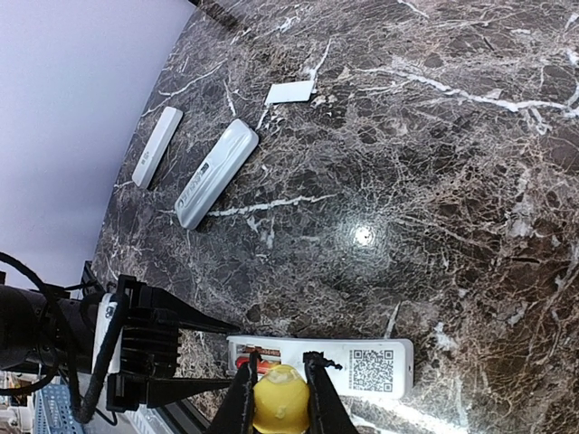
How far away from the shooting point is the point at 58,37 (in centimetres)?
46.6

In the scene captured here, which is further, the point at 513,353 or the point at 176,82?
the point at 176,82

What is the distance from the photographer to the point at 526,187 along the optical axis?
0.146 m

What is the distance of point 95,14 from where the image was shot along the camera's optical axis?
1.672ft

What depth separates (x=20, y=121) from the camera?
0.454 m

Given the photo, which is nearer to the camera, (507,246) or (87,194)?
(507,246)

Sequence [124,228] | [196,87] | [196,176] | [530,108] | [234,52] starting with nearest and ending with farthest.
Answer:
[530,108] < [196,176] < [234,52] < [196,87] < [124,228]

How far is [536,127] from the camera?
0.146 meters

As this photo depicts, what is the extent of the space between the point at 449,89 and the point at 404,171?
0.074 meters

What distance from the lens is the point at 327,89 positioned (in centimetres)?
27.1

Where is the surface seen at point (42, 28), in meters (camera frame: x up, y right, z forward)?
(0.400, -0.506, 0.433)

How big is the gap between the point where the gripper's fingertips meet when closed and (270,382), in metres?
0.017

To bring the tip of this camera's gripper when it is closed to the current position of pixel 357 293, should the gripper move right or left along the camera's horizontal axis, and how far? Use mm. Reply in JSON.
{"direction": "right", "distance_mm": 52}

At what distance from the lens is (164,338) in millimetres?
132

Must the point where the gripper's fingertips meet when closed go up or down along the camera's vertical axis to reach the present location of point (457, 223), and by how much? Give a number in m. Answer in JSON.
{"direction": "up", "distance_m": 0.048}

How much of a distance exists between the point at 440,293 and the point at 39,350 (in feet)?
0.899

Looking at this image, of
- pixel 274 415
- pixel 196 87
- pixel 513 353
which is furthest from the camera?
pixel 196 87

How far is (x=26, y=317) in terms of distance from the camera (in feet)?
0.475

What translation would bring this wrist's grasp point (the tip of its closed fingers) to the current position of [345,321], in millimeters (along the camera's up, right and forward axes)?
(-20, 44, 110)

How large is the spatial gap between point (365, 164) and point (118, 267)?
1.436 ft

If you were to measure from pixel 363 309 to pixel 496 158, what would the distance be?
133mm

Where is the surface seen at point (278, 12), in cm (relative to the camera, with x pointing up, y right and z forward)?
(28.9, -0.4, 37.0)

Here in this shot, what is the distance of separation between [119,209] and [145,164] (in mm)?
133

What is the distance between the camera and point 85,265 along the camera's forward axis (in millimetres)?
603

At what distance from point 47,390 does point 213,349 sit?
22.64 inches

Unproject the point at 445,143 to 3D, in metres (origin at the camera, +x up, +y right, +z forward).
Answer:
(0.051, 0.113, 0.188)

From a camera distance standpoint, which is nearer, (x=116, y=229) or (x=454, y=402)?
(x=454, y=402)
